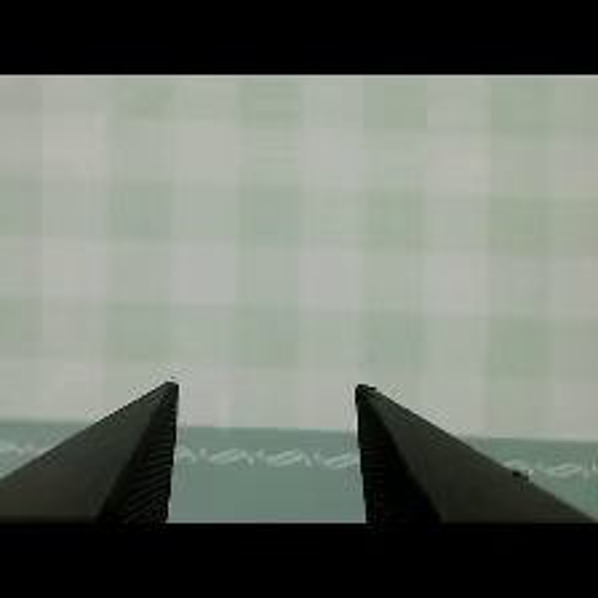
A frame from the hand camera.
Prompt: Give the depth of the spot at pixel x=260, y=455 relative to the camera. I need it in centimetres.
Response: 39

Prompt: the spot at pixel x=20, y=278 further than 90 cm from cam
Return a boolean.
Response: false

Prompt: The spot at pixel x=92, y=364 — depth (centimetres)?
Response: 39

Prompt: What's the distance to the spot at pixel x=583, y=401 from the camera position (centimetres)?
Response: 40

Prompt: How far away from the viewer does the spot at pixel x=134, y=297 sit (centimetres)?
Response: 39

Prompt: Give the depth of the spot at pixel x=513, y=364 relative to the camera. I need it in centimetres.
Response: 40

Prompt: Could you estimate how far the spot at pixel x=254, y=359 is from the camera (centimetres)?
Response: 39

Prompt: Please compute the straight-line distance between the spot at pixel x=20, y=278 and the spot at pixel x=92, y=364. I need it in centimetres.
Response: 7

